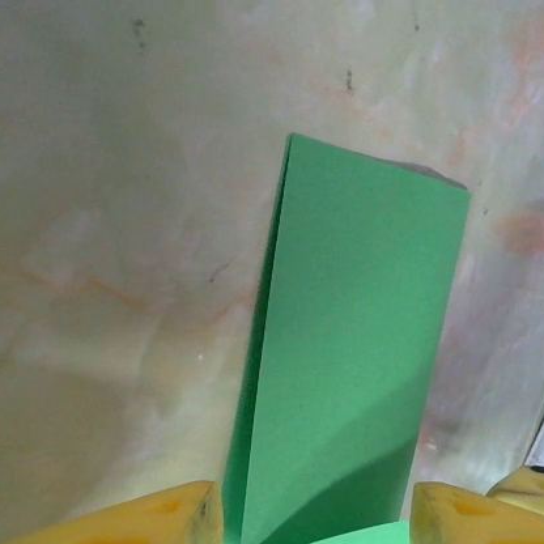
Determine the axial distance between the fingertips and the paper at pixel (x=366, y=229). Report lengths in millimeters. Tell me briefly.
60 millimeters ahead.
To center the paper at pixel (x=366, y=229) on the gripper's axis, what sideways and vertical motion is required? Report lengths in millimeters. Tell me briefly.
Approximately 13 millimeters right and 26 millimeters up.
